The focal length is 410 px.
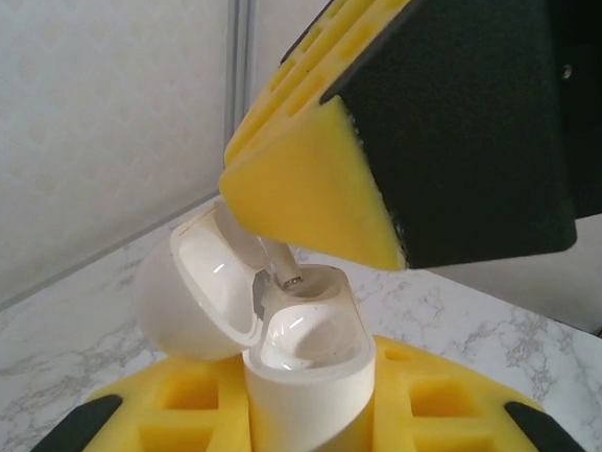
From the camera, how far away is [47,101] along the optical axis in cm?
48.4

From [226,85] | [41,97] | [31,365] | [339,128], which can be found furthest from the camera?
[226,85]

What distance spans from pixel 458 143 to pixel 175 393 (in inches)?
2.39

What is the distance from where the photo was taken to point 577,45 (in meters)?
0.067

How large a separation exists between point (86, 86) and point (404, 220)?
564 mm

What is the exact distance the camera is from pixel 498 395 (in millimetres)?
62

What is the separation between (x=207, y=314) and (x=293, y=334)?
0.015 meters

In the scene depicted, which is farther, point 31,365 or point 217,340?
point 31,365

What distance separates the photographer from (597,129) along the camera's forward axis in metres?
0.073

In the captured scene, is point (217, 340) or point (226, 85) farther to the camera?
point (226, 85)

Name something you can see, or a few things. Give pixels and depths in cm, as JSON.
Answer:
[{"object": "white charging case", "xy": [311, 386], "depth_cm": 5.5}]

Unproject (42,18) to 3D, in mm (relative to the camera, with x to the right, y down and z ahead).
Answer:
(-280, -224, 445)

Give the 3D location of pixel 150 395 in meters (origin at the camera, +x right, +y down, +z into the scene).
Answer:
(-0.023, 0.026, 0.062)

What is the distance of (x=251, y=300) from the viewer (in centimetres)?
7.5

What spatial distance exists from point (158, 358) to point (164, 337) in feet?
1.456

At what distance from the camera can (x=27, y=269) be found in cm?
54.4

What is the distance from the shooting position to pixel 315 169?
0.067 m

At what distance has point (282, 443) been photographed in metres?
0.058
